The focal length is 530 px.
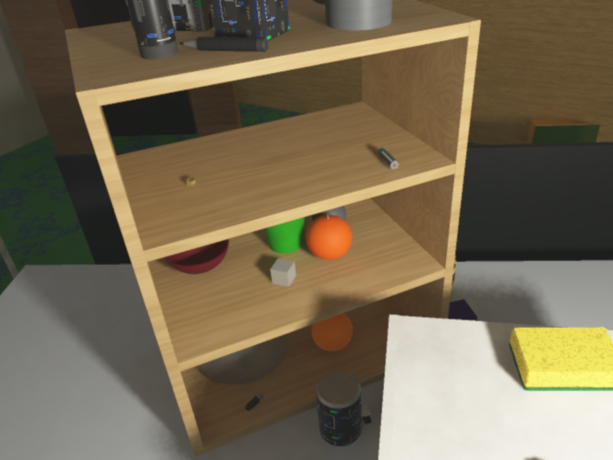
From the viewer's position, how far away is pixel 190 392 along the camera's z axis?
0.99m

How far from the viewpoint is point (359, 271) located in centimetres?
91.7

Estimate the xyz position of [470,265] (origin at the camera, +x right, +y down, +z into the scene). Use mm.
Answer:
(396, 85, 1256)

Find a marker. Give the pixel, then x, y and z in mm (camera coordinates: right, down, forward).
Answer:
[228,44], at (-91, -217, 619)

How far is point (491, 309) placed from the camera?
1.13 metres

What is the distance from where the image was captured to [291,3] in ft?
2.75

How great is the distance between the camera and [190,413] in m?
0.84

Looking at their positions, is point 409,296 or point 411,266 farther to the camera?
point 409,296

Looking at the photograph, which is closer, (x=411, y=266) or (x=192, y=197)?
(x=192, y=197)

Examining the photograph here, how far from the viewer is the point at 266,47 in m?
0.62

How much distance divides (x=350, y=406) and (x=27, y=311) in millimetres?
824

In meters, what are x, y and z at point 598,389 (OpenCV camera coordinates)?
(0.315, 0.171, 0.554)

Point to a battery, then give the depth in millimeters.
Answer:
[388, 158], 792 millimeters

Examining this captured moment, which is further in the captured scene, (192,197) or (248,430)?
(248,430)

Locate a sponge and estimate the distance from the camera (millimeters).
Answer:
(567, 359), 559 millimeters

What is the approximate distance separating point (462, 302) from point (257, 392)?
0.45 metres

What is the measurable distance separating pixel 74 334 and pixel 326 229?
0.64m

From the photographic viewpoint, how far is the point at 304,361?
1024 millimetres

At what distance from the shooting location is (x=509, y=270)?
122.8 centimetres

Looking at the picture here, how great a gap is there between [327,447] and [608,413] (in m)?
0.48

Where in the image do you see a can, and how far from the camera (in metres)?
[339, 408], 0.826 metres
